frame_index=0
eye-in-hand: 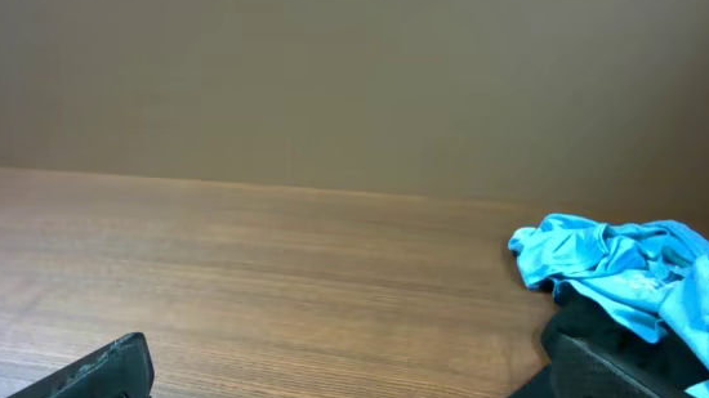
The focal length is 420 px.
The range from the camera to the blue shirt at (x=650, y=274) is thirty-seven centimetres.
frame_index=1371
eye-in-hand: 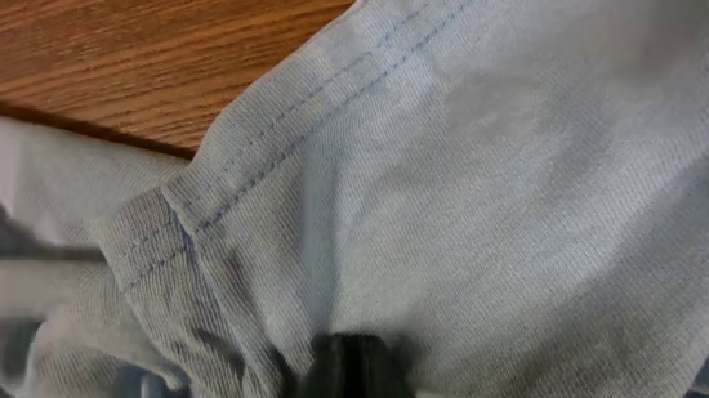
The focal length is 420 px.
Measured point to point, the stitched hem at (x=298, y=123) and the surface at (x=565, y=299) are seven centimetres apart.
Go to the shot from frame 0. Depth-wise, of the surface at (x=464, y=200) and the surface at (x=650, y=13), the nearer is the surface at (x=650, y=13).
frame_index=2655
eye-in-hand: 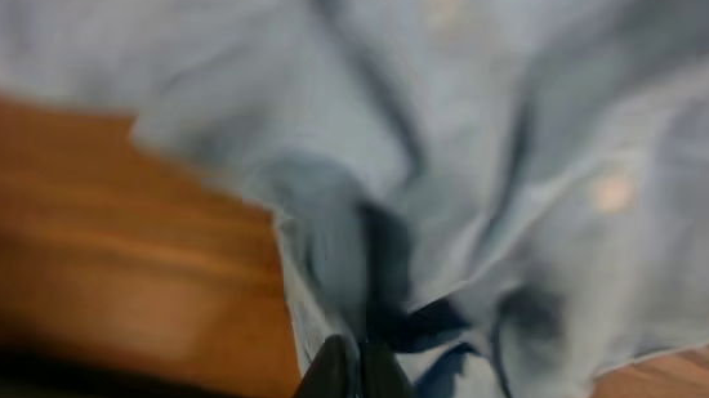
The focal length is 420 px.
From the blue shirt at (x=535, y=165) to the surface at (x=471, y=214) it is three centimetres.
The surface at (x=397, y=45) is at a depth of thirteen centimetres.
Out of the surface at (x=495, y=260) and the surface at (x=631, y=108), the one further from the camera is the surface at (x=495, y=260).
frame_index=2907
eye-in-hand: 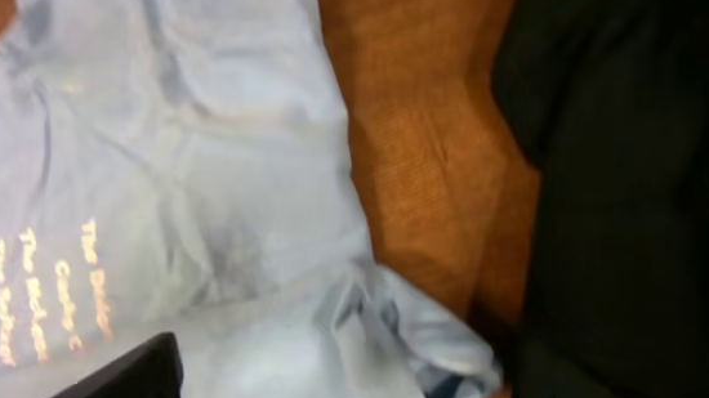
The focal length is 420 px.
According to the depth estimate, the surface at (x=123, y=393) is seven centimetres from the camera.
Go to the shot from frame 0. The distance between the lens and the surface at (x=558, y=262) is forty-one centimetres.
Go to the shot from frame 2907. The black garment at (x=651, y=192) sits fourteen centimetres from the camera.
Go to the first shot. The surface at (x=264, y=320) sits thirty-eight centimetres from the camera.
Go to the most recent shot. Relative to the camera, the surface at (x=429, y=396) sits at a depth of sixteen centimetres.
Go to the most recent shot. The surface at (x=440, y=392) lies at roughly sixteen centimetres from the camera.
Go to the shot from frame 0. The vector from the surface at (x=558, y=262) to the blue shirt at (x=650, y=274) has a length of eight centimetres.
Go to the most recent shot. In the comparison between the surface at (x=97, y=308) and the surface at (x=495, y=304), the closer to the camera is the surface at (x=495, y=304).
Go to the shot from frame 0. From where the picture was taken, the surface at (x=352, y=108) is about fifty-nine centimetres away.
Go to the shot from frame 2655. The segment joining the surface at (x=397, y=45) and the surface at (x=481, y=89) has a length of three centimetres.
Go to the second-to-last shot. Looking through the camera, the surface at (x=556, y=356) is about sixteen centimetres away.
